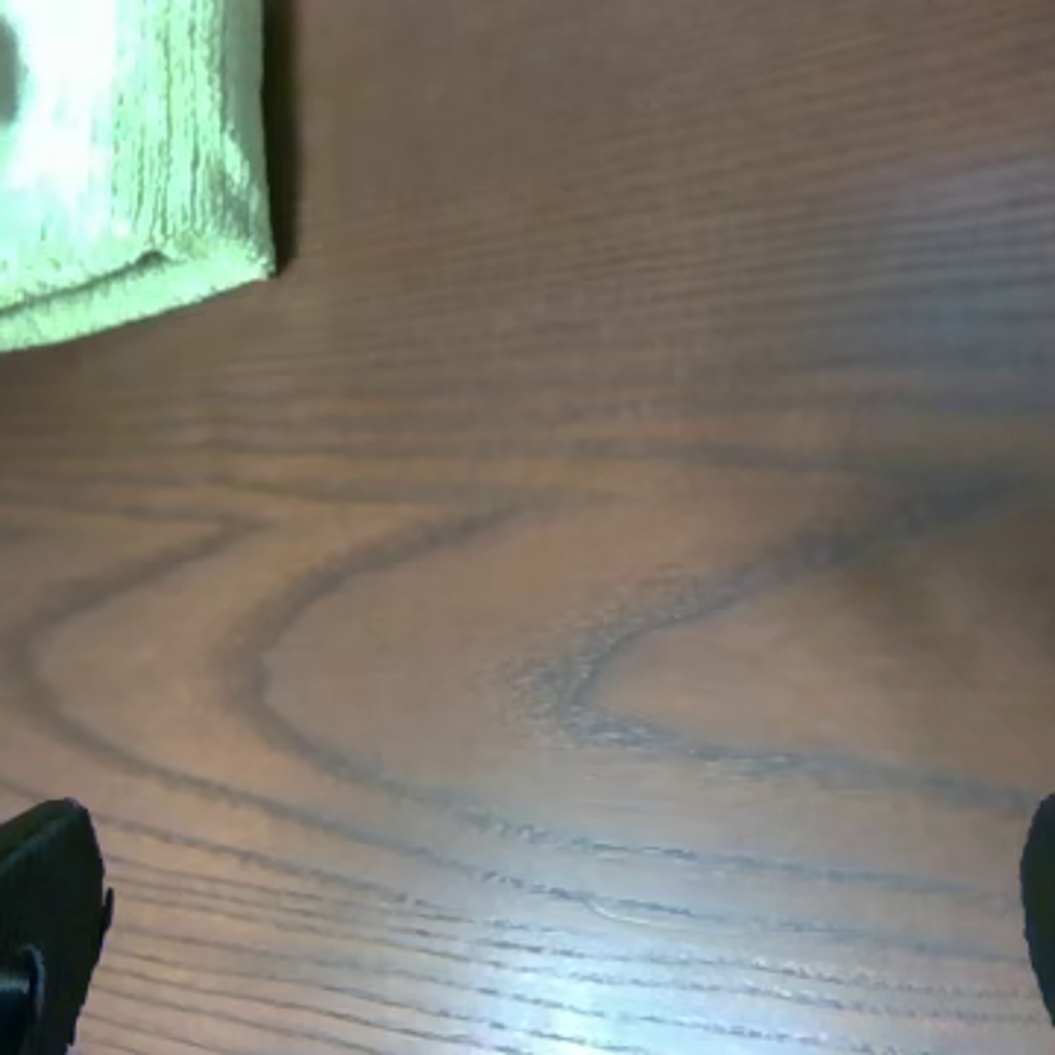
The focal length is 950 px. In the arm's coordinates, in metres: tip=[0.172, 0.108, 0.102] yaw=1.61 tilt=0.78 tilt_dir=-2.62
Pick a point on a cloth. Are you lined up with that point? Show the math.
Cloth: pixel (65, 218)
Spot straight below the gripper: (784, 815)
Error right in the picture ≈ -0.187 m
Error up in the picture ≈ 0.161 m
Picture right, in the arm's axes = (cos(yaw), sin(yaw)) = (cos(1.61), sin(1.61)) = (-0.039, 0.999)
Picture up, in the arm's axes = (-sin(yaw), cos(yaw)) = (-0.999, -0.039)
Move = error right · picture right + error up · picture up = -0.187 · (-0.039, 0.999) + 0.161 · (-0.999, -0.039) = (-0.154, -0.193) m
New position = tip + move = (0.172, 0.108) + (-0.154, -0.193) = (0.018, -0.085) m
Distance to move = √((-0.154)² + (-0.193)²) = 0.247 m
Lined up (within 0.02 m)? 0.247 ≥ 0.02, so no
